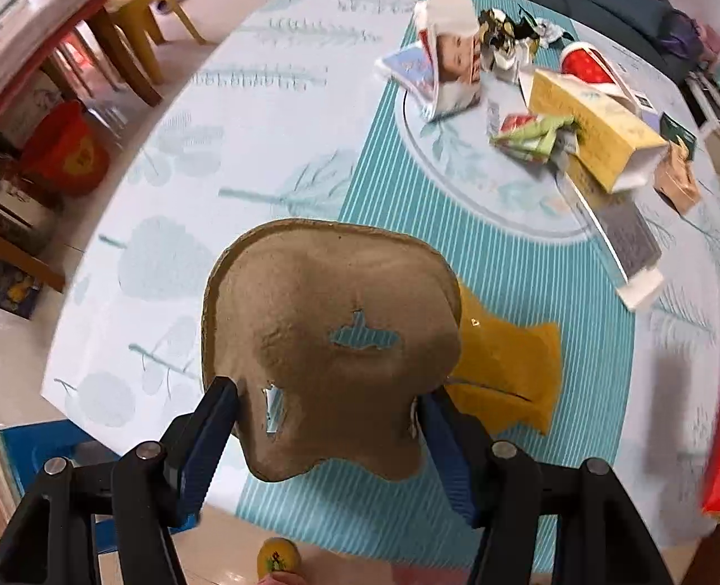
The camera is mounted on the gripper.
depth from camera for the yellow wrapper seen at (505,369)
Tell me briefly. 16.7 cm or so.
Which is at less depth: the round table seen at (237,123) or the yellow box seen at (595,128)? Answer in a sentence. The yellow box is nearer.
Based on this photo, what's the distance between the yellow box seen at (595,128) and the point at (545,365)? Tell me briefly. Around 16.3 cm.
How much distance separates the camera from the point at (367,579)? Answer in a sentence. I'd say 65.8 cm.
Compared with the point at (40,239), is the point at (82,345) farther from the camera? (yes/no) No.
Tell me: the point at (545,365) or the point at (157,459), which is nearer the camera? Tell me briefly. Looks like the point at (157,459).
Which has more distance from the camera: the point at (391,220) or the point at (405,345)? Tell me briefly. Looks like the point at (391,220).
